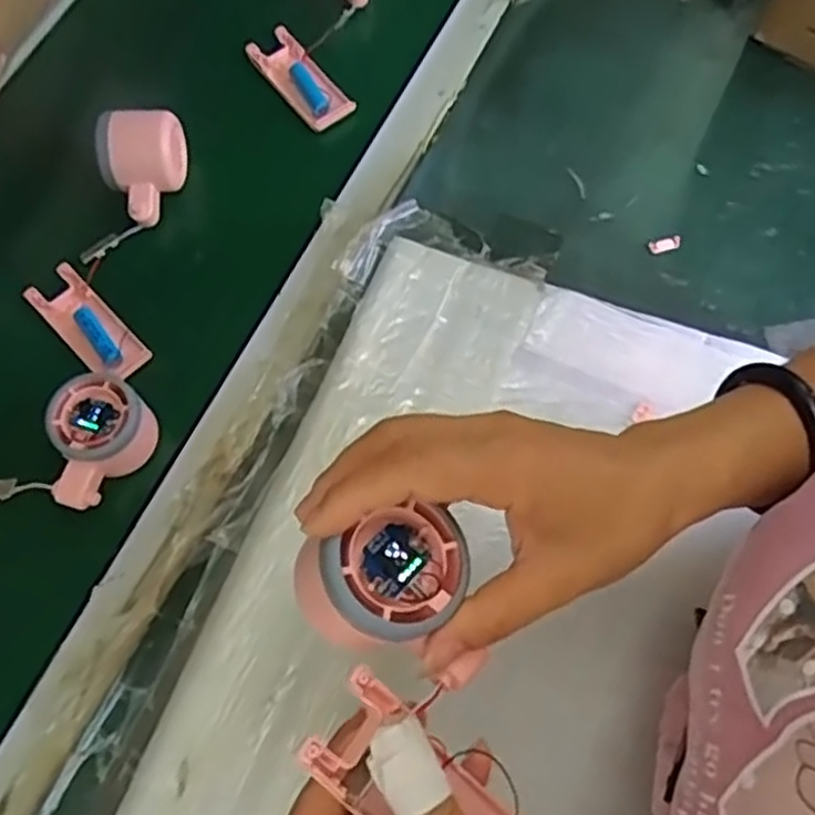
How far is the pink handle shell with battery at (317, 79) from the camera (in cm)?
64.6
